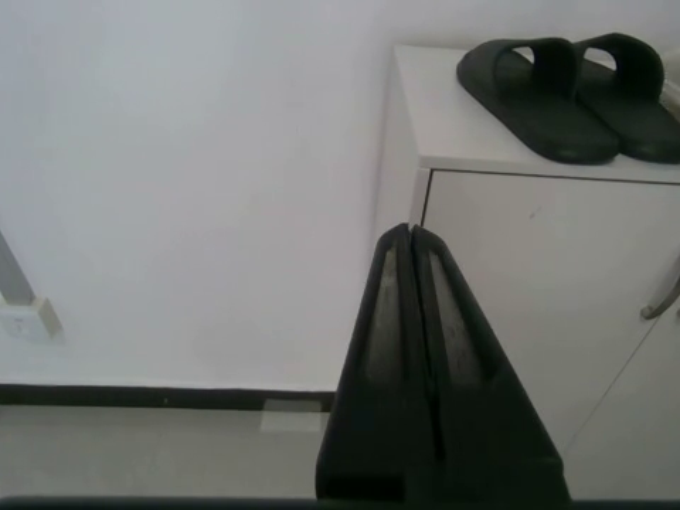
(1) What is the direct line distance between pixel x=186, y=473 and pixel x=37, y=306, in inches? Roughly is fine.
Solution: 12 inches.
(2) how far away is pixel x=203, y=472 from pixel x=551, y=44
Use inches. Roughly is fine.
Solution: 27 inches.
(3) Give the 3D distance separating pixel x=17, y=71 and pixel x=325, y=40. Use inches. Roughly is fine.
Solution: 11 inches.
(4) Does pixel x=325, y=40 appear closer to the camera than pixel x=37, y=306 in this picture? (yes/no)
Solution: Yes.
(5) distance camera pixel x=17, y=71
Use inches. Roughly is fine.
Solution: 17 inches.
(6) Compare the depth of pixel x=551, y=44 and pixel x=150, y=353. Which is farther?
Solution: Pixel x=150, y=353.
